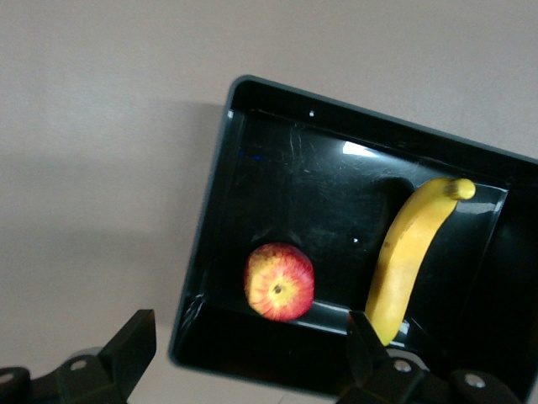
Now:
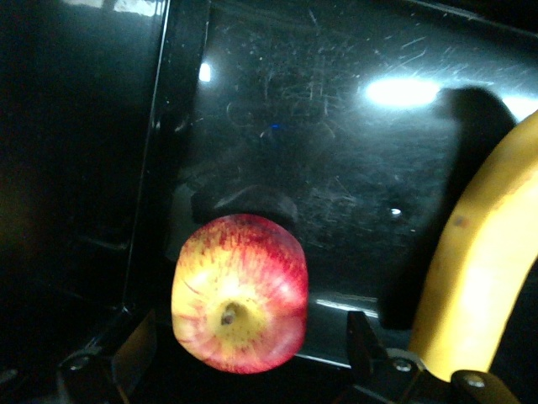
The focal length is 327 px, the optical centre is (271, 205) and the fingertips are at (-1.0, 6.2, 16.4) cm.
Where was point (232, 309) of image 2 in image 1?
[279, 286]
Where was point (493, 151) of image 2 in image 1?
[401, 209]
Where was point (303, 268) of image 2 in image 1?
[311, 267]
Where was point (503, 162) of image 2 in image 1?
[403, 215]
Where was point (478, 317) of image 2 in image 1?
[396, 292]
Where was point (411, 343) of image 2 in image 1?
[365, 309]
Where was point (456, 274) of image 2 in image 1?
[385, 271]
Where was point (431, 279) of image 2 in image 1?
[375, 274]
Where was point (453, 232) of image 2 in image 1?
[384, 250]
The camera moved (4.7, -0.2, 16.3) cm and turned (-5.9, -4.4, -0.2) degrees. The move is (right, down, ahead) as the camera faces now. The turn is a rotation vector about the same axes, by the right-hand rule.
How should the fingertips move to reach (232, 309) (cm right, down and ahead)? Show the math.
Match in image 1: (279, 286)
Lens distortion: small
Corrected for the turn = (279, 286) rotated by (5.9, 4.4, 0.2) degrees = (304, 251)
Shift in x = 304 - 232 = 72 px
Pixels from centre = 304 - 271 = 33 px
Depth = (focal length · move right - pixels from centre · move ahead) / shift = (327 · 4.7 - 33 · 16.3) / 72 = (1536.9 - 537.9) / 72 = 999 / 72 = 13.9 cm
Right of the camera = (x - centre x) · depth / focal length = (232 - 271) · 13.9 / 327 = -1.7 cm
Down from the camera = (y - centre y) · depth / focal length = (309 - 205) · 13.9 / 327 = 4.4 cm
From the fingertips = (right, down, depth) - fingertips = (-1.7, 4.4, 13.9) - (-1.0, 6.2, 16.4) = (-0.7, -1.8, -2.5) cm
Would closing now pinch that exact spot? no
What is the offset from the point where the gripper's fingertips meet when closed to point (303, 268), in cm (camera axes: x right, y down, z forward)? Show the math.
Match in image 1: (311, 267)
Lens distortion: small
Corrected for the turn = (311, 267) rotated by (5.9, 4.4, 0.2) degrees = (336, 233)
Shift in y = 233 - 268 = -35 px
Pixels from centre = 233 - 205 = 28 px
Depth = (focal length · move down - pixels from centre · move ahead) / shift = (327 · (-0.2) - 28 · 16.3) / (-35) = (-65.4 - 456.4) / (-35) = -521.8 / (-35) = 14.9 cm
Right of the camera = (x - centre x) · depth / focal length = (303 - 271) · 14.9 / 327 = 1.5 cm
Down from the camera = (y - centre y) · depth / focal length = (268 - 205) · 14.9 / 327 = 2.9 cm
From the fingertips = (right, down, depth) - fingertips = (1.5, 2.9, 14.9) - (-1.0, 6.2, 16.4) = (2.5, -3.3, -1.5) cm
Would closing now pinch that exact spot? no
